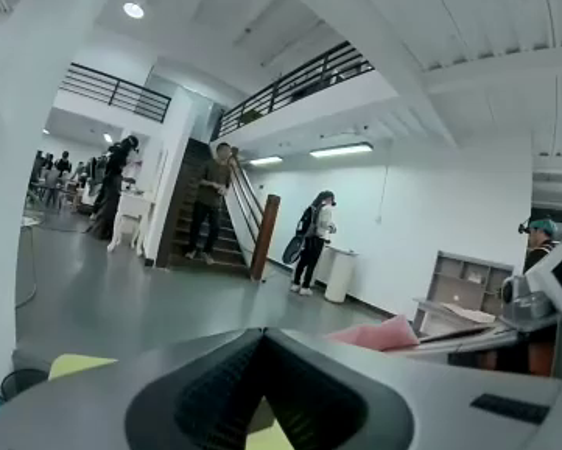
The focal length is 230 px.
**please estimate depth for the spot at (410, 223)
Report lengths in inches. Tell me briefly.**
Measured from the camera, the spot at (410, 223) is 117.9 inches away.

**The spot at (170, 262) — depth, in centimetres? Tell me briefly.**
In camera coordinates, the spot at (170, 262) has a depth of 260.9 centimetres.

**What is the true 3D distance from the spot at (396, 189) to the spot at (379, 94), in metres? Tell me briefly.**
The spot at (396, 189) and the spot at (379, 94) are 1.440 metres apart.

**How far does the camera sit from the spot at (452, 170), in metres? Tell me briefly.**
Looking through the camera, the spot at (452, 170) is about 2.668 metres away.

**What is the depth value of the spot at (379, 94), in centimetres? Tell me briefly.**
The spot at (379, 94) is at a depth of 221.8 centimetres.

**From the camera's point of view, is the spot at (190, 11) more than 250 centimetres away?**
Yes.

